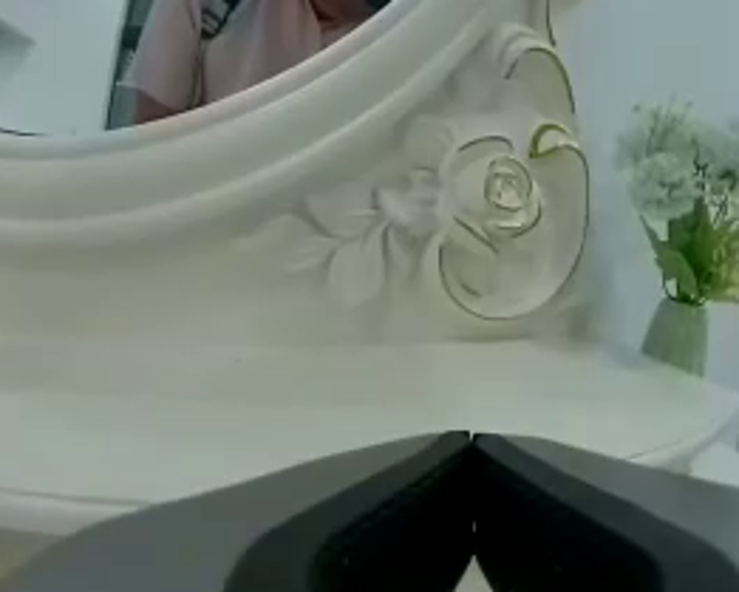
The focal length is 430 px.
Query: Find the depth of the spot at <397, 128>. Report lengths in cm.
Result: Approx. 21.7 centimeters
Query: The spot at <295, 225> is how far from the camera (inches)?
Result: Approx. 8.8 inches
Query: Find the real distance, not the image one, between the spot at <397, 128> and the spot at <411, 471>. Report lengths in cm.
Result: Approx. 17.8 centimeters
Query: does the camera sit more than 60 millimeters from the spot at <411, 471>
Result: Yep
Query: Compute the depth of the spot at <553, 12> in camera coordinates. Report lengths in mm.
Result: Approx. 219 millimeters
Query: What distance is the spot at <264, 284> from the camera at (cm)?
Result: Approx. 23.5 centimeters
